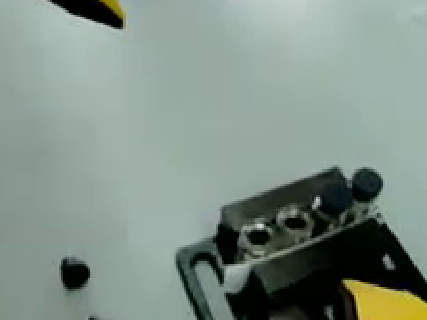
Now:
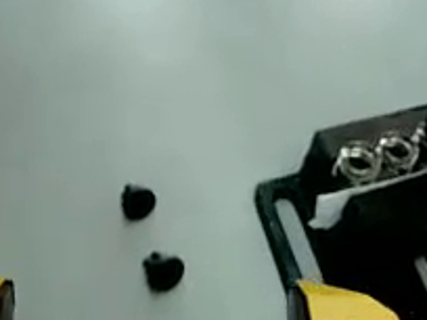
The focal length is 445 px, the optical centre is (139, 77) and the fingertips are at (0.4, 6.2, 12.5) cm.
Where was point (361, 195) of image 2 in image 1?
[263, 264]
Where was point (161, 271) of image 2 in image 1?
out of view
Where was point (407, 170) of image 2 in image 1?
[306, 238]
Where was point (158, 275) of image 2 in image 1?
out of view
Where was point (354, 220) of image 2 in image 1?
[257, 286]
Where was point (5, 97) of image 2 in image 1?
out of view
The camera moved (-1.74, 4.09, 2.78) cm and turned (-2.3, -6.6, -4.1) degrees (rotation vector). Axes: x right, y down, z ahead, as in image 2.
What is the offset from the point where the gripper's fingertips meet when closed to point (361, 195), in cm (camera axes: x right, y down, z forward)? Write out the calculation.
In image 1: (263, 264)
Lens distortion: too large to triangulate
Depth by eye ≈ 17.0 cm
Right of the camera ≈ 9.5 cm
Down from the camera ≈ 5.1 cm
Offset = (right, down, depth) - fingertips = (9.5, 5.1, 17.0) - (0.4, 6.2, 12.5) = (9.1, -1.1, 4.5) cm
Between the fingers? no
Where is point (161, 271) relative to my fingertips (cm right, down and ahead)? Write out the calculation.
In image 1: out of view, so can't triangulate
Depth by eye ≈ 19.0 cm
Right of the camera ≈ 1.0 cm
Down from the camera ≈ 8.9 cm
Offset = (right, down, depth) - fingertips = (1.0, 8.9, 19.0) - (0.4, 6.2, 12.5) = (0.6, 2.7, 6.5) cm
Between the fingers? no
